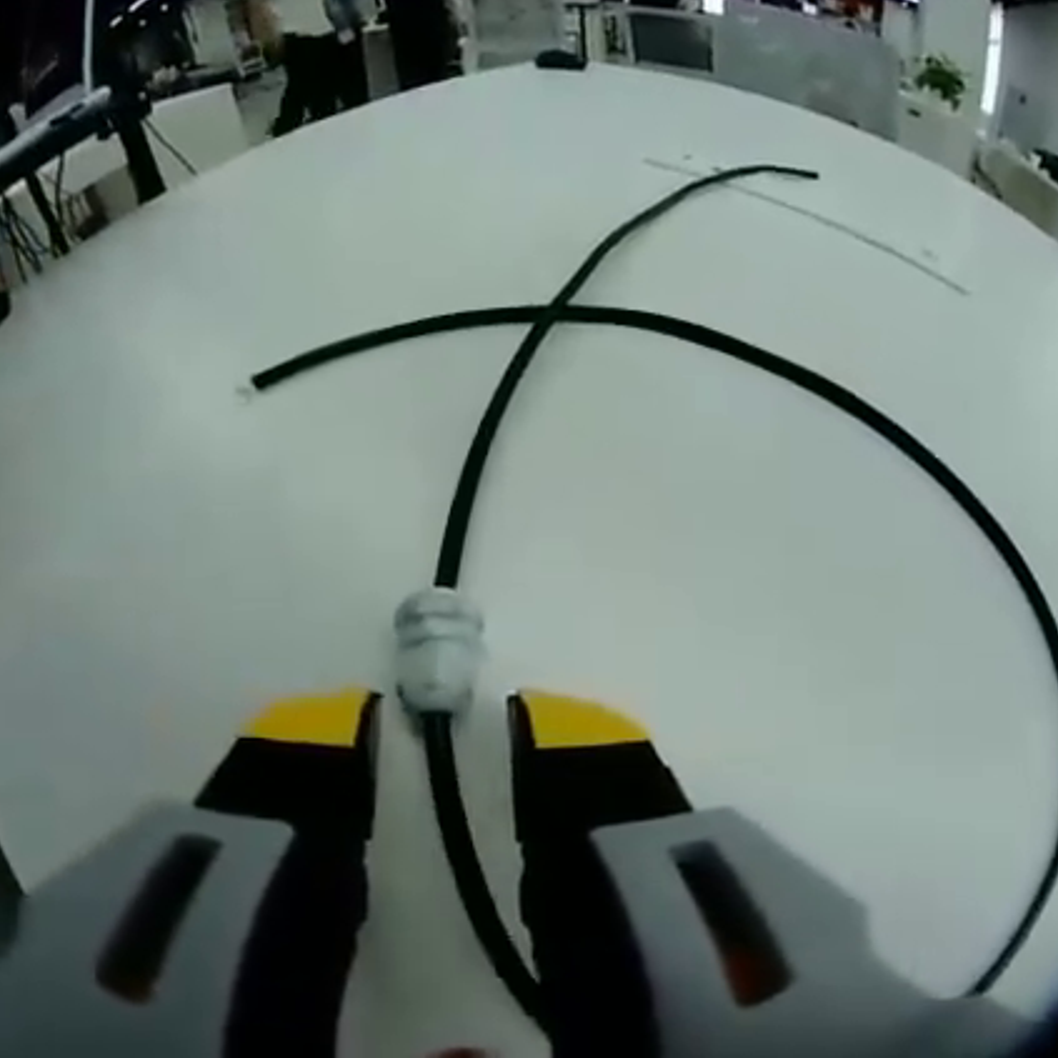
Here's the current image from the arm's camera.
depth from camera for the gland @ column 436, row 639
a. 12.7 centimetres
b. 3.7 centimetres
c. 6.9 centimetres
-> a.
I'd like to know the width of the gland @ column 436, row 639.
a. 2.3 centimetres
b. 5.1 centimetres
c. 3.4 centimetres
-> a.
